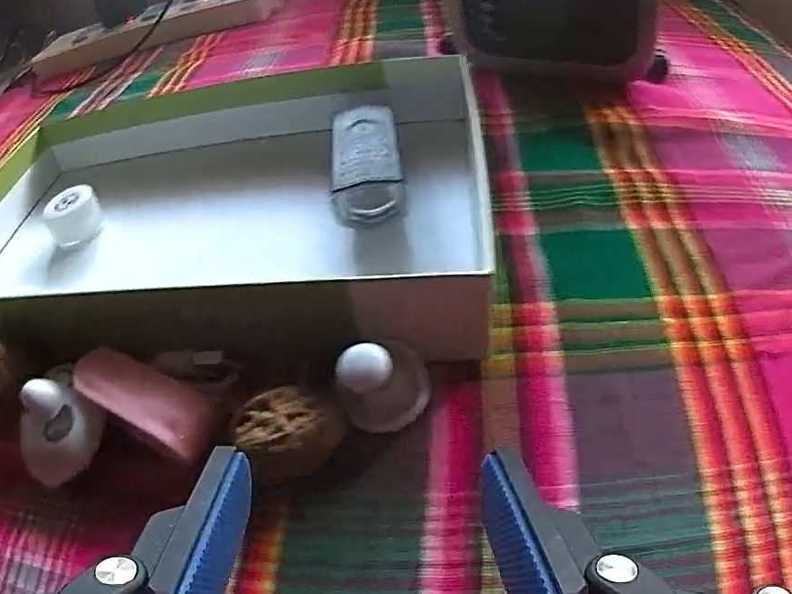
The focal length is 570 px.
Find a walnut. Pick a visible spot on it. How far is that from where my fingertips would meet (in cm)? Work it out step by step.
Where the fingertips would meet: pixel (363, 474), depth: about 12.9 cm
Walnut: pixel (287, 425), depth: about 13.6 cm
Forward = object depth - fingertip depth = 13.6 - 12.9 = 0.7 cm
Right of the fingertips: about -1.9 cm
Down from the fingertips: about -1.1 cm
Distance = sqrt(forward^2 + right^2 + down^2) = sqrt(0.7^2 + (-1.9)^2 + (-1.1)^2) = 2.3 cm
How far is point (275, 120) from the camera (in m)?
0.27
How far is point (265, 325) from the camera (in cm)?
15.8
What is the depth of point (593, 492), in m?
0.13
